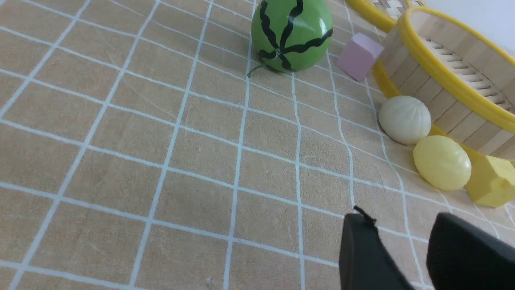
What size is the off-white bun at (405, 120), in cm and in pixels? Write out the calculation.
Physical size ≈ 4.9 cm
Opposite edges: (390, 98), (419, 140)
Size in pixels = sqrt((419 - 390)^2 + (140 - 98)^2) = 51 px
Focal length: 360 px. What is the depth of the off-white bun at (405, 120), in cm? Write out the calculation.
Distance from the camera = focal length * physical size / size in pixels = 360 * 4.9 / 51 = 34.6 cm
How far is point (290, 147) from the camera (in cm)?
29.0
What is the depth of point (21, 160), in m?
0.193
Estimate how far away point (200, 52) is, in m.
0.320
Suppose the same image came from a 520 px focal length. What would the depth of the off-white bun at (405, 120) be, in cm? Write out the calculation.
Distance from the camera = focal length * physical size / size in pixels = 520 * 4.9 / 51 = 50.0 cm
